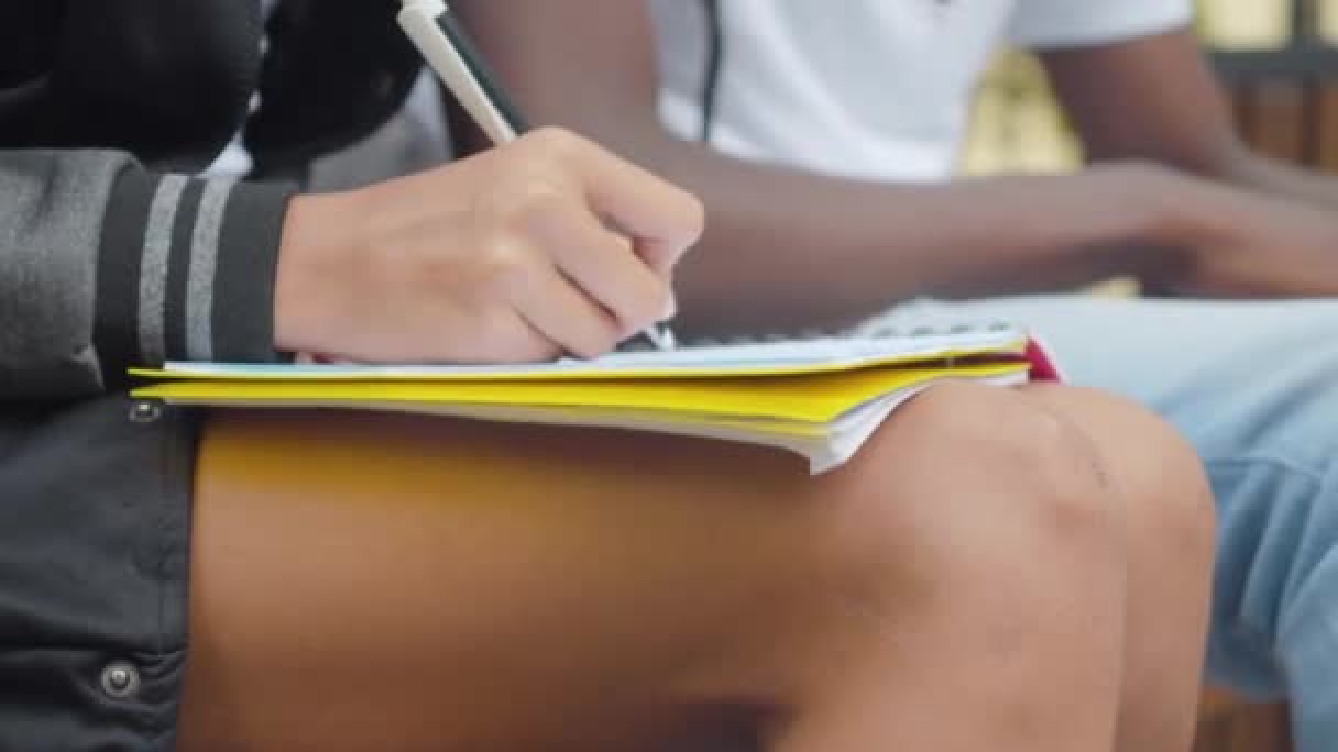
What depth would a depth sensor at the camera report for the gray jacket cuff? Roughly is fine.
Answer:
0.74 metres
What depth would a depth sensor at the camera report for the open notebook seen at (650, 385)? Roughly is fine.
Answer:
0.70 metres
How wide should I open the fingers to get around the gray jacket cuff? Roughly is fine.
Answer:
0.06 metres
